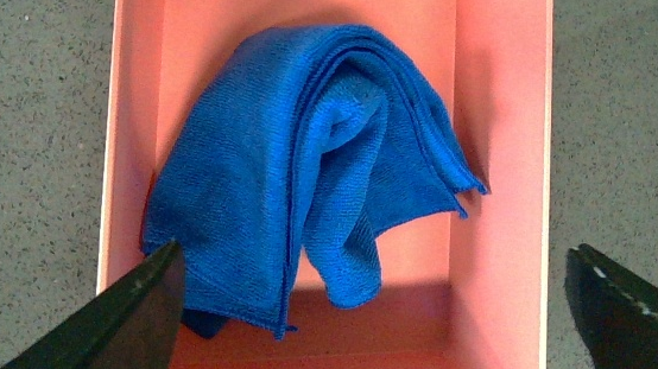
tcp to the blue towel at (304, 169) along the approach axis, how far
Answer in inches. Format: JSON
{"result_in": 6.0}
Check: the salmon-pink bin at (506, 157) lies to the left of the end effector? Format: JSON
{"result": false}
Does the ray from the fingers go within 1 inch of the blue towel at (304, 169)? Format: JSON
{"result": false}
